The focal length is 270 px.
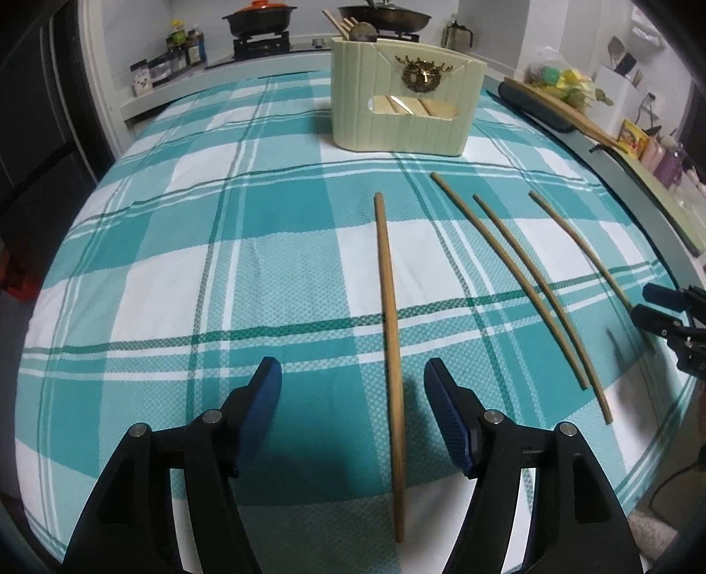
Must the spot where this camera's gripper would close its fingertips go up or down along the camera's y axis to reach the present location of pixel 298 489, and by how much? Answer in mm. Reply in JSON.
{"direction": "down", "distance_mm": 58}

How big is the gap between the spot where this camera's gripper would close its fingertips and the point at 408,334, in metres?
0.04

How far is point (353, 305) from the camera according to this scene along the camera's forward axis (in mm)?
161

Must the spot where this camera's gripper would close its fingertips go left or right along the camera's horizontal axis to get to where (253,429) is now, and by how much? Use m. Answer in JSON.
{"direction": "left", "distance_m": 0.032}

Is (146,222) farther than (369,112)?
No

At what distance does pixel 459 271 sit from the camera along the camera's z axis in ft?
0.58

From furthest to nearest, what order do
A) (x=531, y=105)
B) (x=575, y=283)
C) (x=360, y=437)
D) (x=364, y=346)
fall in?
(x=531, y=105), (x=575, y=283), (x=364, y=346), (x=360, y=437)

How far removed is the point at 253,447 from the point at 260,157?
0.28 m

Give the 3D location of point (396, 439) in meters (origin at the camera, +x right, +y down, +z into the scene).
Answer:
(0.022, 0.072, 0.118)

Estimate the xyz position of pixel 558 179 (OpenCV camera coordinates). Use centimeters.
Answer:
(30.0, -16.3, 28.3)

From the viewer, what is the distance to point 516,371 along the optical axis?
0.452ft

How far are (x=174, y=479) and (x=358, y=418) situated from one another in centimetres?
10.8

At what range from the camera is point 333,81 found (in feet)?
0.71

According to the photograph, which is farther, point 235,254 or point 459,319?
point 235,254

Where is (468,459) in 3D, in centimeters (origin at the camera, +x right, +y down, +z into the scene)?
(3.4, 4.9, 6.3)

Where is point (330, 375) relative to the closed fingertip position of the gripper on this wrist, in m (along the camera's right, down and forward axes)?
(-0.010, 0.008, 0.006)

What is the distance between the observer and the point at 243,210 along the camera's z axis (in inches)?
8.13

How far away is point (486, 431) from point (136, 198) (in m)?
0.36

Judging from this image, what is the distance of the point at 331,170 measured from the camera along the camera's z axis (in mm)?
242

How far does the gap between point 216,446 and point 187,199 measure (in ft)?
0.78

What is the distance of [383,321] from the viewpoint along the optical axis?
0.509ft

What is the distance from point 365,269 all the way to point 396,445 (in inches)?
4.24

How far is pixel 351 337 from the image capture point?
15.0 centimetres

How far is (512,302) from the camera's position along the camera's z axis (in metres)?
0.17

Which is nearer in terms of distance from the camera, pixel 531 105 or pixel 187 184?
pixel 187 184

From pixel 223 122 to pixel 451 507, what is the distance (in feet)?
1.65

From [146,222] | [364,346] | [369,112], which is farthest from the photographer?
[369,112]
